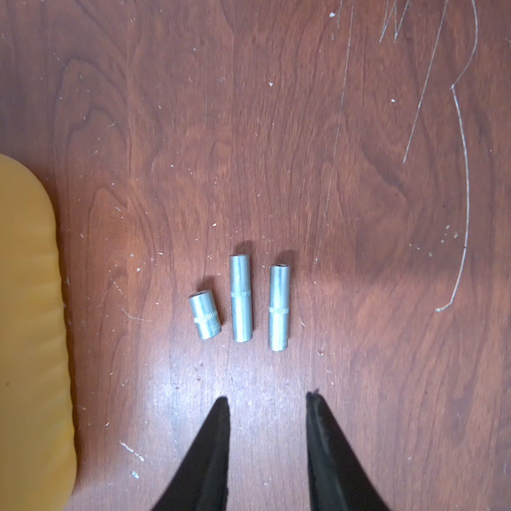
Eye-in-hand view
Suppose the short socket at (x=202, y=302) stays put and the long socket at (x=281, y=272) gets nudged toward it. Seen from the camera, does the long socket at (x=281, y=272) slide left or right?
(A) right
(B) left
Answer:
B
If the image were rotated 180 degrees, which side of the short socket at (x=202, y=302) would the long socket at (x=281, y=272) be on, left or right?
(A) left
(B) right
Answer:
A
